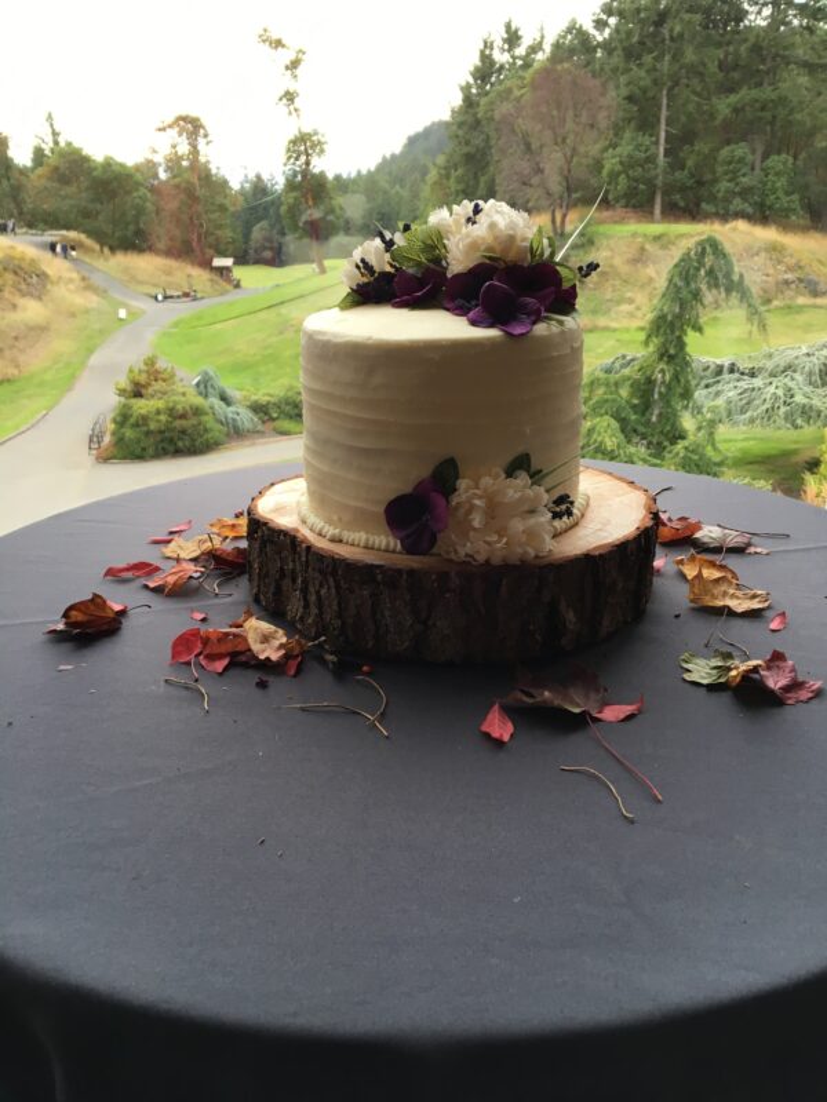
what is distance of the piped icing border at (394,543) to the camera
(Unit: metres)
about 1.083 m
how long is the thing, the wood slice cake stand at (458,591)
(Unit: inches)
about 13.4 in
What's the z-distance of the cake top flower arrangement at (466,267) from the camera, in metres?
about 1.080 m
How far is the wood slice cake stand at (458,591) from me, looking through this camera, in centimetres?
about 104.6 cm
